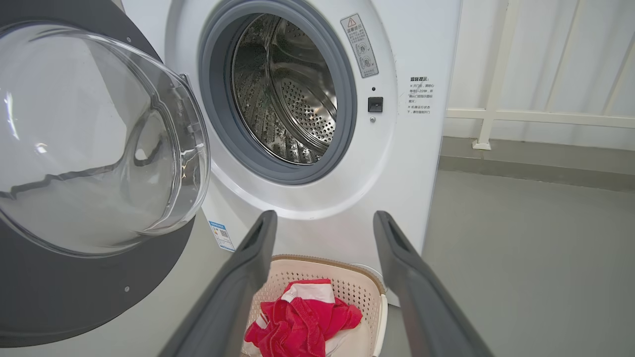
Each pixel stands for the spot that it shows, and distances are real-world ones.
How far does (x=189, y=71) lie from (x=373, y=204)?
489mm

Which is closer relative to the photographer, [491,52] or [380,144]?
[380,144]

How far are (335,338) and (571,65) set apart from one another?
4.745 ft

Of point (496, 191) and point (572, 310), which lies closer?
point (572, 310)

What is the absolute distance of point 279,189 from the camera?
0.594 meters

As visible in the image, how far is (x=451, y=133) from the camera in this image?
1.346m

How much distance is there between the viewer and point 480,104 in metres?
1.201

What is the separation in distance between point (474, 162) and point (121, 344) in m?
1.467

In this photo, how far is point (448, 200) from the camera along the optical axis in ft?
3.294

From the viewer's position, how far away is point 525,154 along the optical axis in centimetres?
111.4

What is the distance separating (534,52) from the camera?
40.10 inches

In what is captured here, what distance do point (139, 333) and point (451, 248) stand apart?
0.935 meters

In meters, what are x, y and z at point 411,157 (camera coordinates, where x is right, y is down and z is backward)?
(0.153, -0.066, -0.390)

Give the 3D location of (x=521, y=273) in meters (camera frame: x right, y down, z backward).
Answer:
(0.578, 0.211, -0.664)

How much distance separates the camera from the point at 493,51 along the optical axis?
1076 millimetres

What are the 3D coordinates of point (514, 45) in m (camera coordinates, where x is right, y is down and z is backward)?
(0.889, -0.688, -1.038)

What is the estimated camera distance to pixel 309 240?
606mm

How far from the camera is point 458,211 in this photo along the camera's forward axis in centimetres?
93.3

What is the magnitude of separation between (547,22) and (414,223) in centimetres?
122.6

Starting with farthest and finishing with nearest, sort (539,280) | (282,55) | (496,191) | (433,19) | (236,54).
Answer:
(496,191), (282,55), (539,280), (236,54), (433,19)

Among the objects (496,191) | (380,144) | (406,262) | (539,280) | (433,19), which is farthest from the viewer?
(496,191)

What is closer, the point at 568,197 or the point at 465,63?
the point at 568,197

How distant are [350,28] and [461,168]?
1062 millimetres
